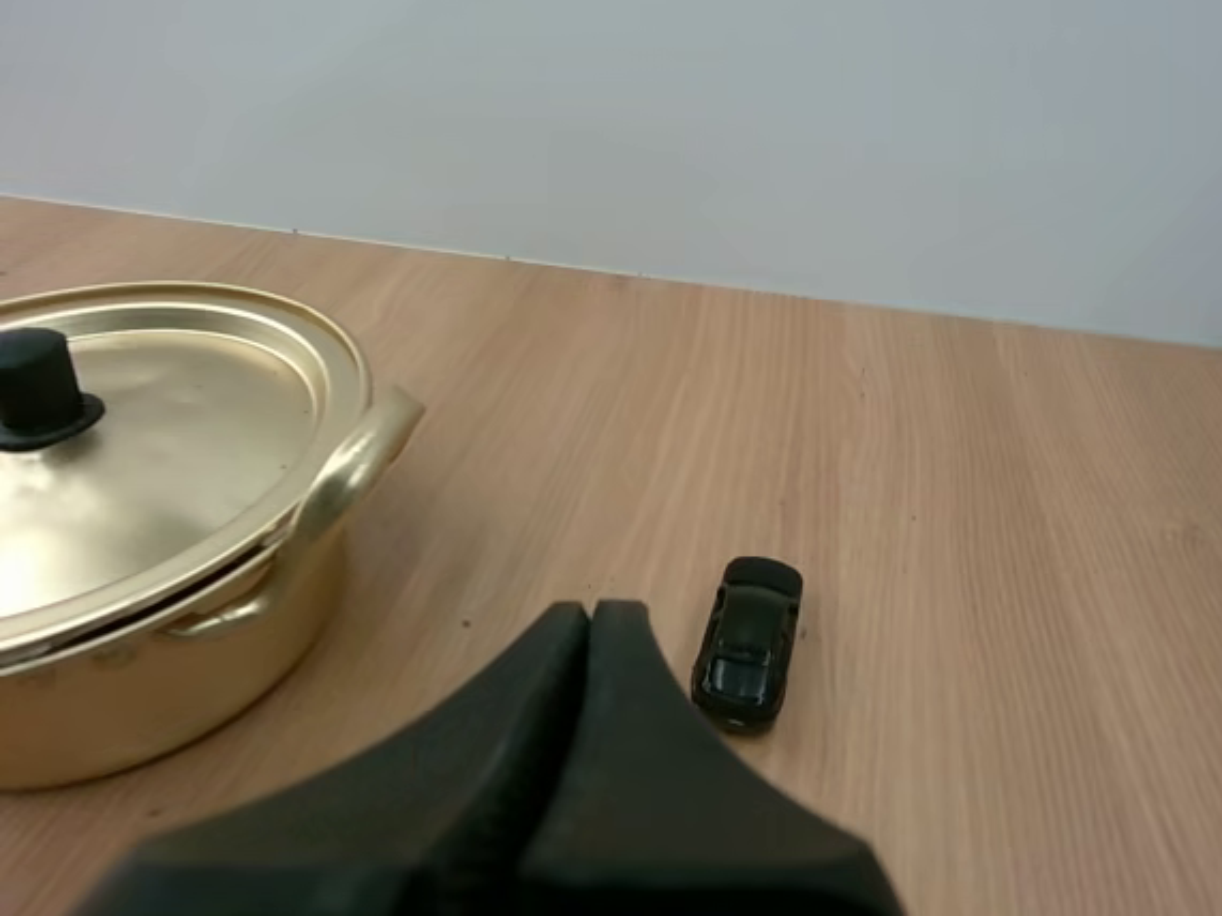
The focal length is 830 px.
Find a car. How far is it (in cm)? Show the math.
Location: (750, 670)
Edges: (704, 633), (790, 654)
Span in the image = sqrt((790 - 704)^2 + (654 - 633)^2) = 89 px
True span ≈ 2.6 cm
Depth = focal length * true span / span in the image = 830 * 2.6 / 89 = 24.2 cm
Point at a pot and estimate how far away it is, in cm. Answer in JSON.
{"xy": [161, 598], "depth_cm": 18.4}
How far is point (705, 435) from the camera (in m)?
0.367
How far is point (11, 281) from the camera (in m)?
0.442
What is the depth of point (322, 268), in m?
0.476
